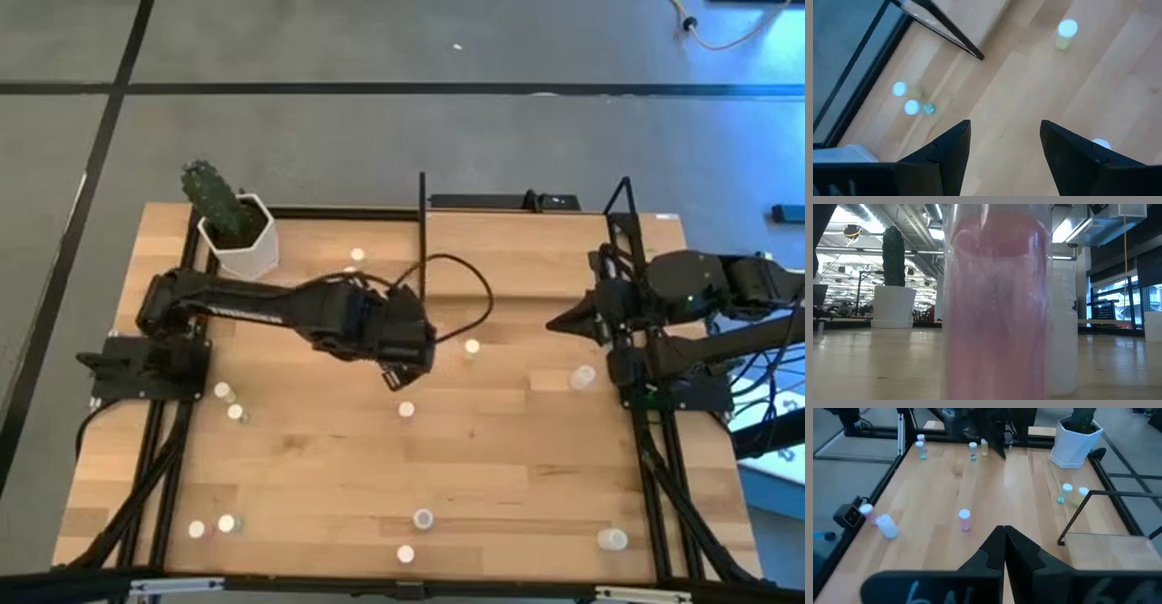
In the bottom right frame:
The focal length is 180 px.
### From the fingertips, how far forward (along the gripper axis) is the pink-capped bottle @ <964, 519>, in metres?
0.286 m or so.

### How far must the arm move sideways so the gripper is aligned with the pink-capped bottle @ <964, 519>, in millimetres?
Approximately 63 mm to the left.

